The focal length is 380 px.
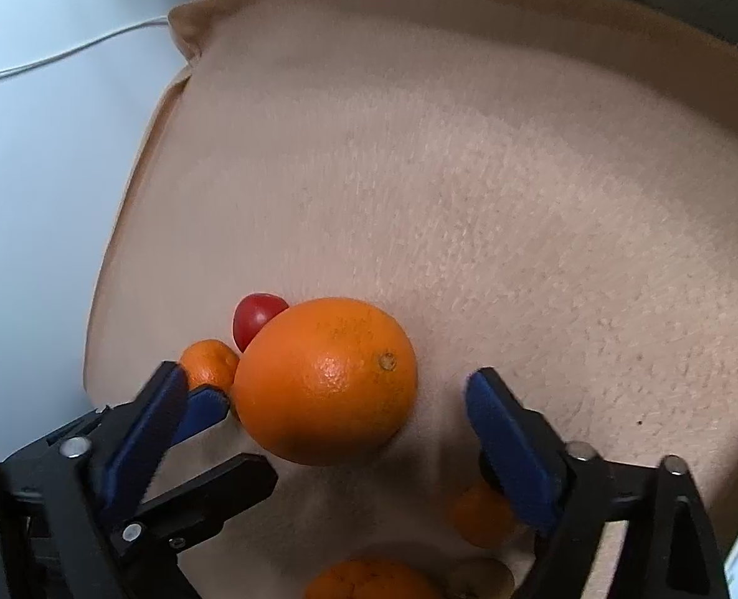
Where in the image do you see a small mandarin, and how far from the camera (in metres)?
[483,514], 0.114 metres

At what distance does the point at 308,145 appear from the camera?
182 mm

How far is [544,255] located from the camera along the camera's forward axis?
0.124 m

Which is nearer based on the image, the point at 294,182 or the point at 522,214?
the point at 522,214

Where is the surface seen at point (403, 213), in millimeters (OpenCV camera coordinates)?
(14, -35, 154)

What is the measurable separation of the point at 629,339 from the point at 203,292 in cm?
22.2

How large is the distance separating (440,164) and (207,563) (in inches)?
11.59

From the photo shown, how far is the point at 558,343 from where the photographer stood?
12.1 cm

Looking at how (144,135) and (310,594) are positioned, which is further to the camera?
(144,135)

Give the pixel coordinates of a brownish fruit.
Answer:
[480, 585]

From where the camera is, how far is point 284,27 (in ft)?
0.636

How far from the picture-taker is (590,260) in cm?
11.5

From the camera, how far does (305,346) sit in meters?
0.120

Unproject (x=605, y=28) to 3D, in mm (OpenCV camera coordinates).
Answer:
(98, -101, 100)

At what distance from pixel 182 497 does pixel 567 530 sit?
0.099 meters

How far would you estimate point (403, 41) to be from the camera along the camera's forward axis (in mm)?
152

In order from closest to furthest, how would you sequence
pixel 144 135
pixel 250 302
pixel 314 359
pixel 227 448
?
1. pixel 314 359
2. pixel 250 302
3. pixel 227 448
4. pixel 144 135

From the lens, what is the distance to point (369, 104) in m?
0.163

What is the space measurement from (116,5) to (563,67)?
30.4 centimetres
